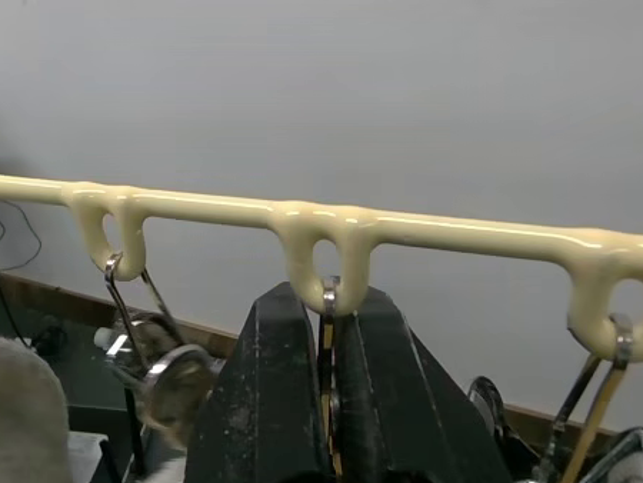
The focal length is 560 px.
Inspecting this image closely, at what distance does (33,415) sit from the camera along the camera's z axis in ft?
0.632

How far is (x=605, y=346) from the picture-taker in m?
0.084

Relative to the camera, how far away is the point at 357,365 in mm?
76

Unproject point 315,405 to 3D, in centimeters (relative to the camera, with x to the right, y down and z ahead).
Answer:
(-0.1, 1.9, 6.6)

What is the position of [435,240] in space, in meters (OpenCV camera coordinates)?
(0.015, 0.000, 0.078)

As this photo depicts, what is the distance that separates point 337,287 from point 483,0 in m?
0.692

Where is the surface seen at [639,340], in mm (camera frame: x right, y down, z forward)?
(45, 14, 83)

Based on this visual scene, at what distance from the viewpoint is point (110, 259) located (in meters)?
0.101

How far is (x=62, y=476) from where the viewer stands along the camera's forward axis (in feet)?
0.679

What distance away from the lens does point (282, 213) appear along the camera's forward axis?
0.271ft

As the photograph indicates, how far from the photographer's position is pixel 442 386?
0.237 feet

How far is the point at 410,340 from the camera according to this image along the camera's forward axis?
8.0cm

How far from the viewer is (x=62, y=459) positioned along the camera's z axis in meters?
0.207
